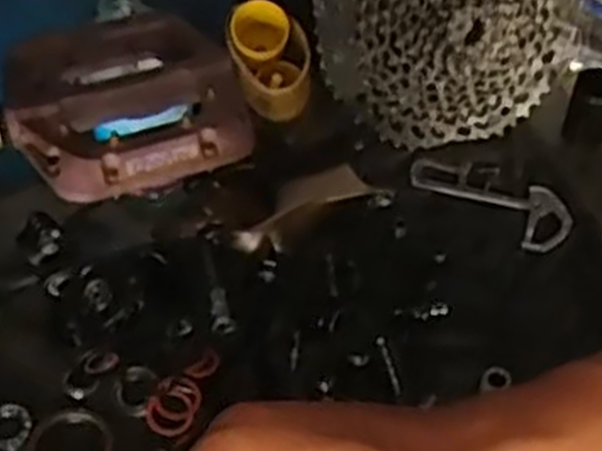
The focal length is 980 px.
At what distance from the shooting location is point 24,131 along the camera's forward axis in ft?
1.35

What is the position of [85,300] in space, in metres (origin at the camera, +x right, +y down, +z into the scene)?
(-0.138, 0.049, 0.644)

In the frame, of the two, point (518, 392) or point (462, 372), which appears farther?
point (462, 372)

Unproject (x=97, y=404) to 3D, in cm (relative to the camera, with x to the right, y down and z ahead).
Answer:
(-12.9, 11.5, 63.4)

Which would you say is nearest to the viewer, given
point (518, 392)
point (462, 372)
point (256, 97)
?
point (518, 392)

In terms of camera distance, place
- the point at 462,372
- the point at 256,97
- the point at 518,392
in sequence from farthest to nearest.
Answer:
the point at 256,97 > the point at 462,372 > the point at 518,392

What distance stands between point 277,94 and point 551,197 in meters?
0.22

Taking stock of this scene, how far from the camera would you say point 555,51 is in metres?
0.75

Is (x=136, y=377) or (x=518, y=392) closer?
(x=518, y=392)

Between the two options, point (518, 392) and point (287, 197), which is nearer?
point (518, 392)

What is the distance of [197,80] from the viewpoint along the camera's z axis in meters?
0.43

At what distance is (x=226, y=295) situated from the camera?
26.48 inches

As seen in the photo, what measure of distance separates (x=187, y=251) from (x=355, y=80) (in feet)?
0.58

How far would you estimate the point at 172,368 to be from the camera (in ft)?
2.10

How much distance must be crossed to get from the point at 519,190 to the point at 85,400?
34.6 cm

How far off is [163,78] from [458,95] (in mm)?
348

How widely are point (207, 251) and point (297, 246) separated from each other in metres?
0.06

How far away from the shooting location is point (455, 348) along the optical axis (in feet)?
2.08

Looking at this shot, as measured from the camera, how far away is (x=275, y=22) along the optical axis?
725mm

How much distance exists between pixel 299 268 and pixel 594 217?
227 millimetres

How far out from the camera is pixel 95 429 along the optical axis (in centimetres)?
62.1

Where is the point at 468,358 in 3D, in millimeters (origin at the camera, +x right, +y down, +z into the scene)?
(111, 88, 632)

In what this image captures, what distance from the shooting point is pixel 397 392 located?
0.61 m
